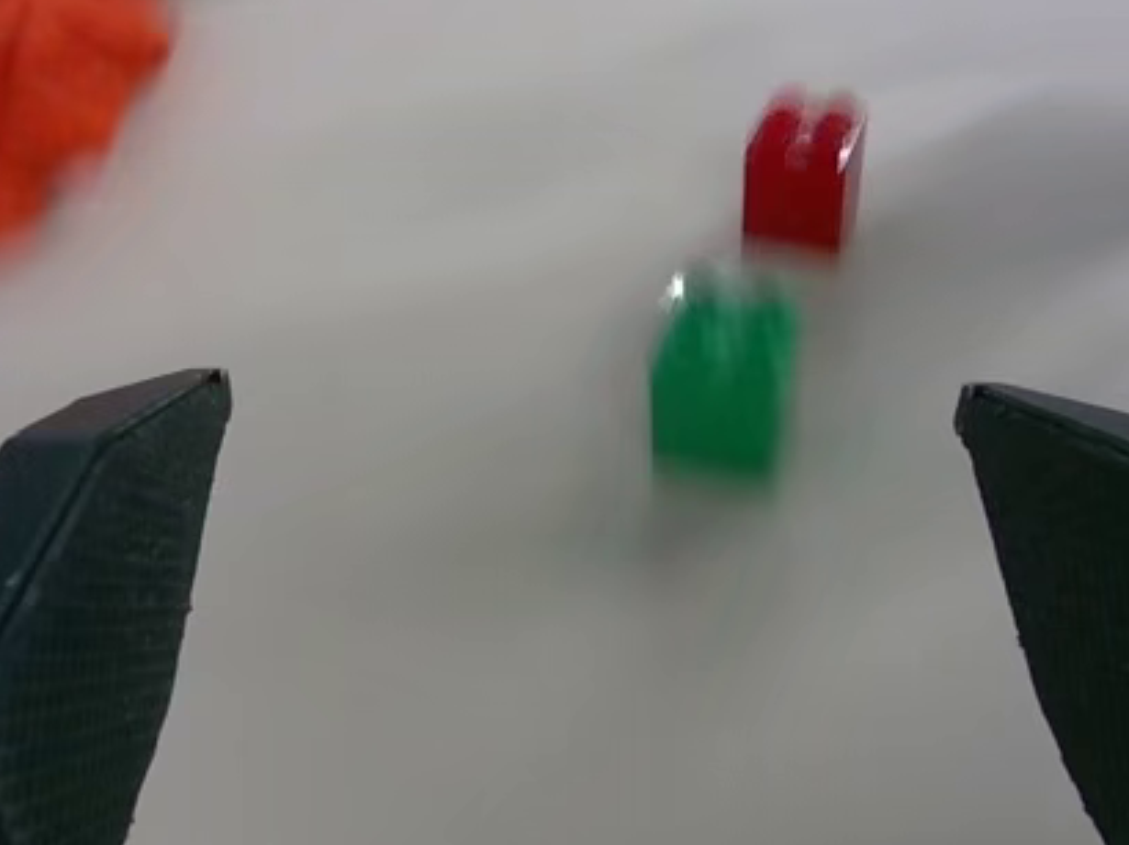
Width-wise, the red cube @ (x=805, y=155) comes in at 0.03 meters.
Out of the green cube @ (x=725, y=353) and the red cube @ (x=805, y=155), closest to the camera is the green cube.
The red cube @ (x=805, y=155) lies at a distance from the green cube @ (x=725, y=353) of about 0.10 meters.
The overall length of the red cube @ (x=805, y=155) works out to 0.05 meters.
